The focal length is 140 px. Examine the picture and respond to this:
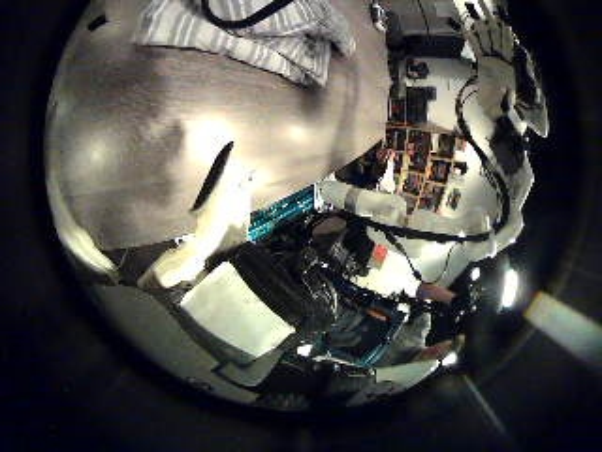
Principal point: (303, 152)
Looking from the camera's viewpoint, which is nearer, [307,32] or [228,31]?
[228,31]

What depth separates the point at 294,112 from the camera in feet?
0.978

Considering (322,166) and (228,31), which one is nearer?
(228,31)

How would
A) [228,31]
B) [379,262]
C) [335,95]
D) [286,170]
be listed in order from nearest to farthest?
[228,31] < [286,170] < [335,95] < [379,262]

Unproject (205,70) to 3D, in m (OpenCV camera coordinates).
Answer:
(-0.143, -0.120, 0.164)

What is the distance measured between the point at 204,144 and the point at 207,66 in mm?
116

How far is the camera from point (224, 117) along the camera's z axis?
20.0 centimetres

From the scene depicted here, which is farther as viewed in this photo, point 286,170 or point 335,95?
point 335,95

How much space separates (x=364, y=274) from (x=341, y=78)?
3.792 meters

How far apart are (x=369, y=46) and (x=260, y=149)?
700 mm

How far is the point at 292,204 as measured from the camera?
18.59 inches

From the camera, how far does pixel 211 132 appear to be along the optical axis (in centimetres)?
19.0

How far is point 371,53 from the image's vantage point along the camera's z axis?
0.557 metres

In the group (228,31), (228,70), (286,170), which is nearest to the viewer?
(228,31)

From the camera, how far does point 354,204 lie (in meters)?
0.441

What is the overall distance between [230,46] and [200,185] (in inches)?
8.29

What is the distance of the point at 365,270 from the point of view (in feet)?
7.897

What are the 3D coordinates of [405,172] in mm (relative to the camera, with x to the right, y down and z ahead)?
(1609, 314, 1933)

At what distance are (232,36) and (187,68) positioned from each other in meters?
0.078

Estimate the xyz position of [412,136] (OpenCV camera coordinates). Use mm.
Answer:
(1769, -256, 1932)

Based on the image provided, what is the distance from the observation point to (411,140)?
6.430 ft

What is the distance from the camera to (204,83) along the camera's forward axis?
167 millimetres

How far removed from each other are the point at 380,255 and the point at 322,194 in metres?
3.060
